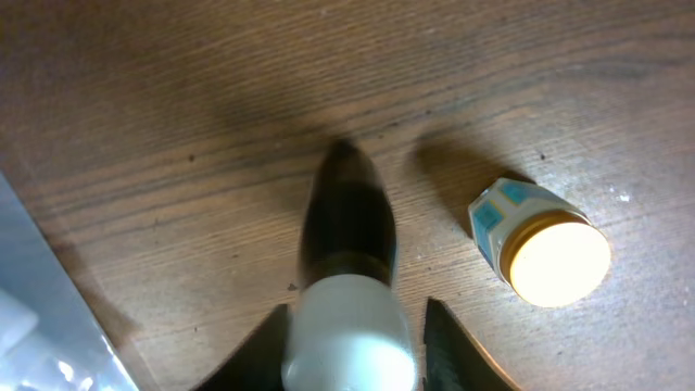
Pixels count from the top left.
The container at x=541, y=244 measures 4 centimeters across.
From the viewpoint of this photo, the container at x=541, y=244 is 13 centimeters away.
